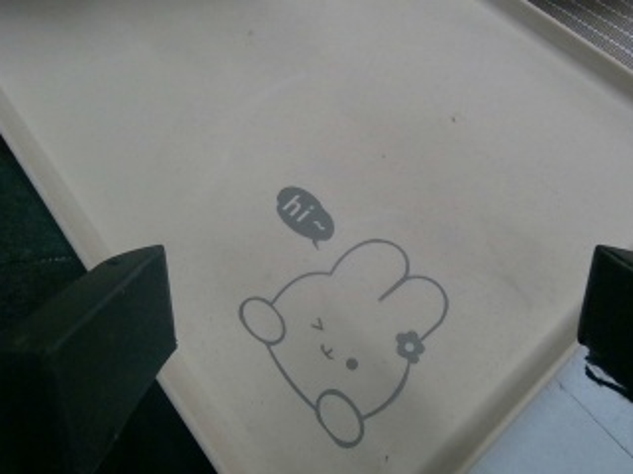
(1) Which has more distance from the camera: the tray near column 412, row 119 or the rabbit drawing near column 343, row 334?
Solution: tray
